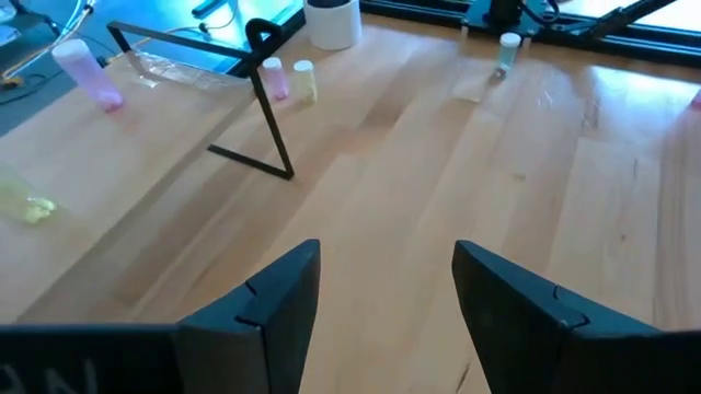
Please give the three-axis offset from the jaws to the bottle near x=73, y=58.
10.1 in left, 2.7 in up, 9.2 in forward
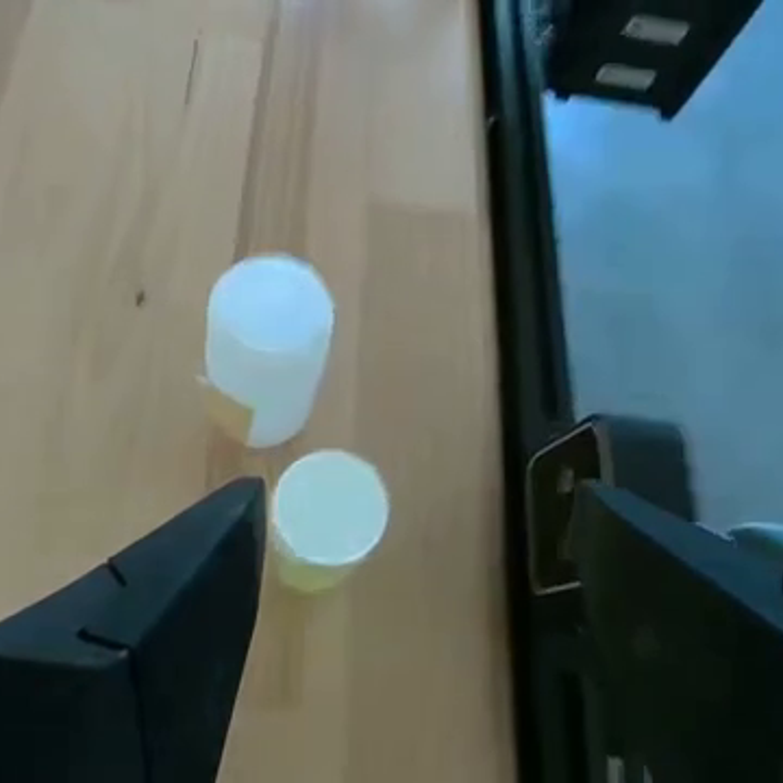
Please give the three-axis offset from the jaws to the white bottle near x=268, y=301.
1.3 in left, 0.7 in up, 3.1 in forward
